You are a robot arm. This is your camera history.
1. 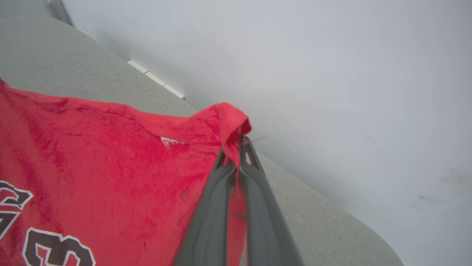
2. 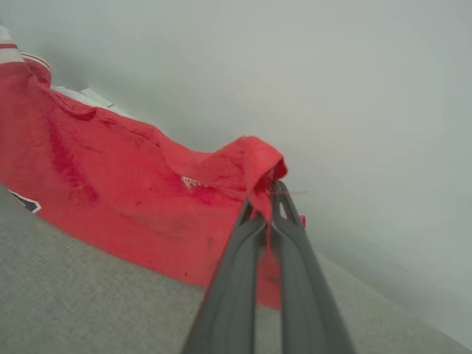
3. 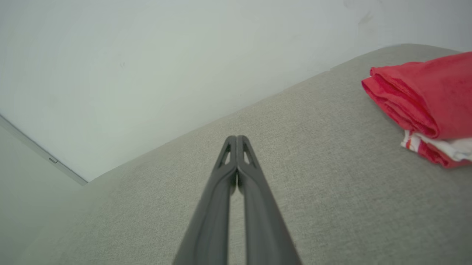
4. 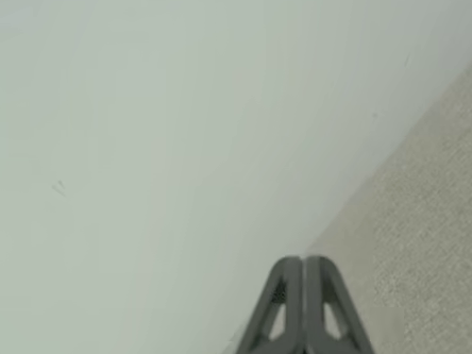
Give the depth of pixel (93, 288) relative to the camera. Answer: 31.3 inches
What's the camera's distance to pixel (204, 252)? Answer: 29.2 inches
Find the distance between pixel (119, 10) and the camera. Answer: 24.0 inches
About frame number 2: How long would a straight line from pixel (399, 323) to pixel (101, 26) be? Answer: 25.5 inches
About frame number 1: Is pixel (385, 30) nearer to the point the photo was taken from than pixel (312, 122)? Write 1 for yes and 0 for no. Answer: 1
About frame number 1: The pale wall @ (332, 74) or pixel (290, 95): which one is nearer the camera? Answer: the pale wall @ (332, 74)
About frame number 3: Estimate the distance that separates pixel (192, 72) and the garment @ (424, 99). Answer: 23.0 inches
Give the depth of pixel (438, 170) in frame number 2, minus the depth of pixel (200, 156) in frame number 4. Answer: -15.9 inches
